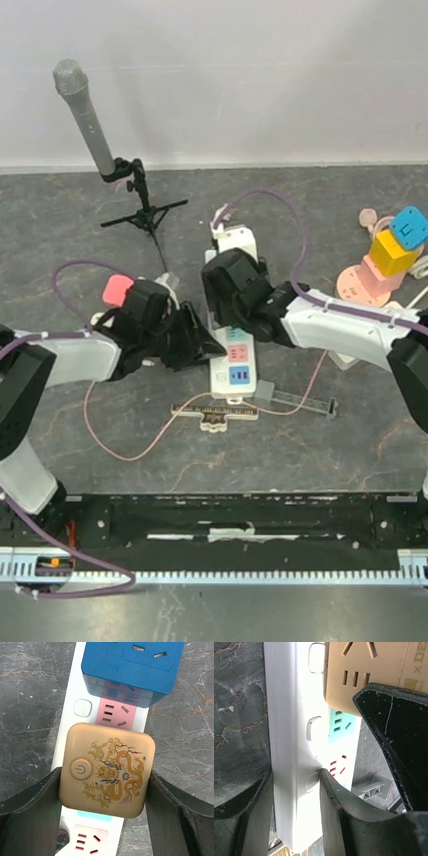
Which way is the white power strip at (290, 709) from the fingertips, left or right, and how far? Reply in plain English. Answer: 2 millimetres left.
How far does the TCP still need to travel forward to reach the level of the white power strip at (290, 709)? Reply in plain English. Answer: About 8 millimetres.
